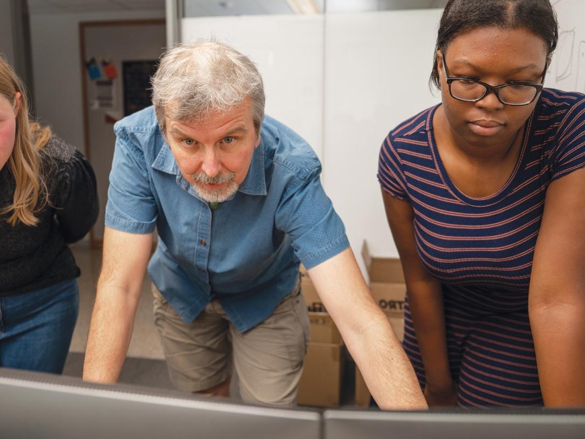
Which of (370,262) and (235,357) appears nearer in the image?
(235,357)

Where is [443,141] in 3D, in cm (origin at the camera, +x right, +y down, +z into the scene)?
(29, -15, 105)

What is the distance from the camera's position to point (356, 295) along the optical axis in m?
1.00

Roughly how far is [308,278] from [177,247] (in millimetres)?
1114

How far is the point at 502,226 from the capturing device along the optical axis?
102cm

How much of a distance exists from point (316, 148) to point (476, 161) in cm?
164

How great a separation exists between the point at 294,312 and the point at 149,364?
1608mm

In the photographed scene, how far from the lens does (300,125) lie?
8.61 feet

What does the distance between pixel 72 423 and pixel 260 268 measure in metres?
0.81

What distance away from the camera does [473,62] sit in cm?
83

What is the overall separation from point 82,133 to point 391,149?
441 cm

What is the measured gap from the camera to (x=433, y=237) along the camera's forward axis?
107cm

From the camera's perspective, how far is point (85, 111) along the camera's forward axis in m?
4.88

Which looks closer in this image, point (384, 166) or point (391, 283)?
point (384, 166)

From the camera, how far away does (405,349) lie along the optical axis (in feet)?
4.43

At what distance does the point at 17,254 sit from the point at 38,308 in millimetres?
154

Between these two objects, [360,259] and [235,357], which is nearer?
[235,357]

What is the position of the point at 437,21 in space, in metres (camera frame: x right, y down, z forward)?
(0.62, -0.85, 2.35)

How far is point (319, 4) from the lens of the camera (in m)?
2.49

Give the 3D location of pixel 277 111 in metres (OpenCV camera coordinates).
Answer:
(-0.07, -0.52, 2.64)

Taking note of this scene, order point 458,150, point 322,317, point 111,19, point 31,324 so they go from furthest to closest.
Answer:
point 111,19
point 322,317
point 31,324
point 458,150

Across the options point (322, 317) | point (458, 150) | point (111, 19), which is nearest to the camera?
point (458, 150)

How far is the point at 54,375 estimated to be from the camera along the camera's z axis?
1.58ft
